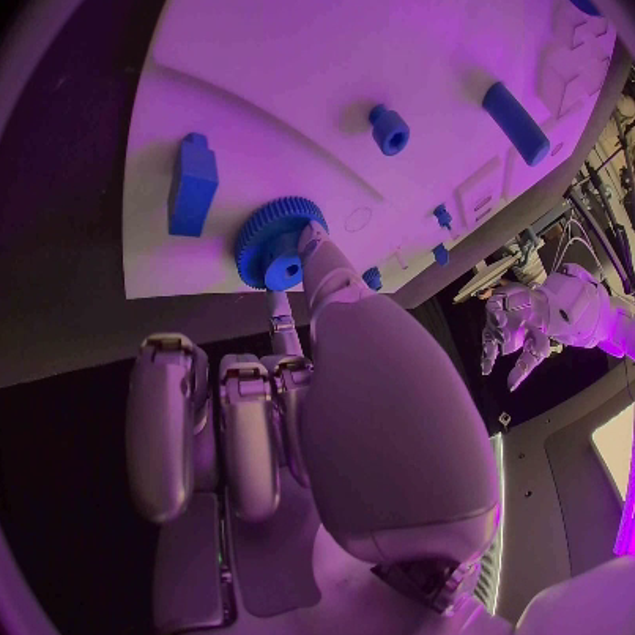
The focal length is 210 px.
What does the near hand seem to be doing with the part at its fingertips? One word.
Grasping
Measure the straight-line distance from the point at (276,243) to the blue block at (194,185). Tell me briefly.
Estimated: 2.4in.
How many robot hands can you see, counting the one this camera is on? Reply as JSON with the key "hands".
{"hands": 2}
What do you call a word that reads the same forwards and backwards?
A palindrome
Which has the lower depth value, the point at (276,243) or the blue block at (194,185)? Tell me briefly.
The blue block, I think.
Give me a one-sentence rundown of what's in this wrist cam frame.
Under purple light, a robot hand is touching a blue toothed gear at the edge of a pale board with other blue parts on it, and a second robot hand is visible off to the right.
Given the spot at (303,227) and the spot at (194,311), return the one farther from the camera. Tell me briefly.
Farther: the spot at (194,311)
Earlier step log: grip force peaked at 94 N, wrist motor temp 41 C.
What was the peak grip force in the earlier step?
The grip force peaked at 94 N.
